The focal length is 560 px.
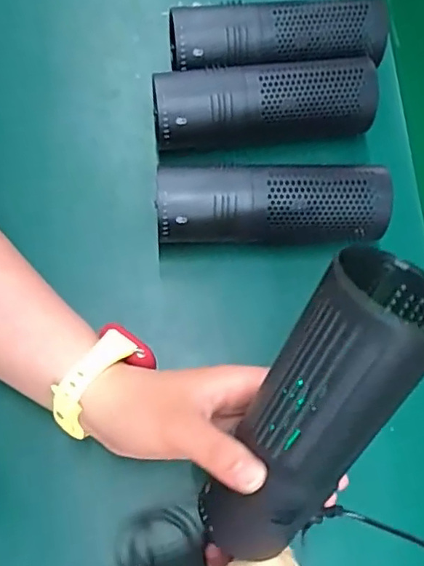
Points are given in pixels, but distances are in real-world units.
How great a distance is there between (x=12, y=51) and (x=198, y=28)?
0.165 m

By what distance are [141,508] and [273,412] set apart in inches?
6.85

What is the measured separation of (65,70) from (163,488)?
338 millimetres

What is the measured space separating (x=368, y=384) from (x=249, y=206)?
20.1 centimetres

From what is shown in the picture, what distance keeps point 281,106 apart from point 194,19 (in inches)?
3.54

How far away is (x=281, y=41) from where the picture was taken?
43.8 centimetres

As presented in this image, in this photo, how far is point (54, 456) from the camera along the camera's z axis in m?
0.369

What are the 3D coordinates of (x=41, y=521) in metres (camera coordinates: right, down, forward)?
(-0.114, 0.161, 0.364)

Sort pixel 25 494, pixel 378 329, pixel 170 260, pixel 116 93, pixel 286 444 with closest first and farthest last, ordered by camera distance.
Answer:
pixel 378 329
pixel 286 444
pixel 25 494
pixel 170 260
pixel 116 93

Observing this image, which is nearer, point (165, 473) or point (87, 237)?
point (165, 473)

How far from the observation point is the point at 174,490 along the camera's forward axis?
366 mm

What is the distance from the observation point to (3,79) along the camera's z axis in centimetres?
46.5

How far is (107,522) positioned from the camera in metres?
0.365

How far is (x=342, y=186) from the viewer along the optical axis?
389mm

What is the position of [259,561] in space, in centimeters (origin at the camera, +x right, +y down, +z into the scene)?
(2.5, 14.6, 28.7)

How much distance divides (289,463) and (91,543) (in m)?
0.193

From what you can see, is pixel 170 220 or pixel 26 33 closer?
pixel 170 220

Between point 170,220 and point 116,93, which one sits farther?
point 116,93

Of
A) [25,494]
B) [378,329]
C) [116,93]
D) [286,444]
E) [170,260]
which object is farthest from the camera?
[116,93]

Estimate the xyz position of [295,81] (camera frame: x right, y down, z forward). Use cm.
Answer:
(6.0, -14.4, 41.5)

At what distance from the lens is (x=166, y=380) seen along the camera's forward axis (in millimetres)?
299

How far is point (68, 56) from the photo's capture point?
47.0 cm

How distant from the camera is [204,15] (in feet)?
1.391
